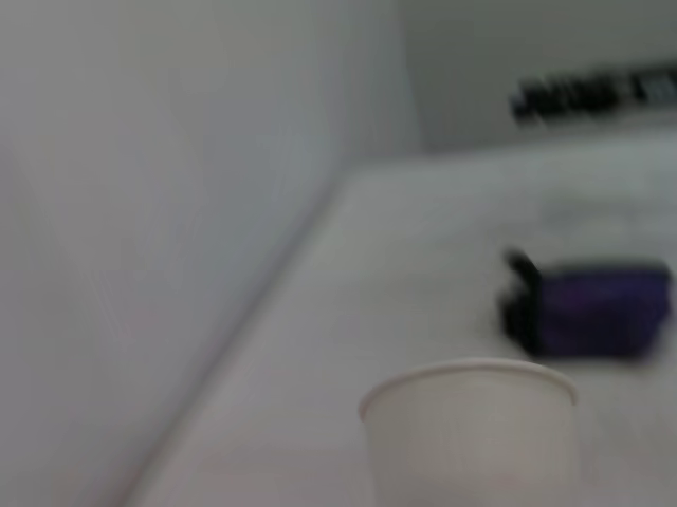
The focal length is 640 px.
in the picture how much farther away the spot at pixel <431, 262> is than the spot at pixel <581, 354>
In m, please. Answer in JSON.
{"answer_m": 0.182}
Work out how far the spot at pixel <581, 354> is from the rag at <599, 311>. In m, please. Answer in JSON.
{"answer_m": 0.034}
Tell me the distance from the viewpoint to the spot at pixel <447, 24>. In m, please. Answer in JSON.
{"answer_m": 1.098}
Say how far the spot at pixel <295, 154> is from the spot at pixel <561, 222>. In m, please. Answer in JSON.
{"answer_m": 0.299}
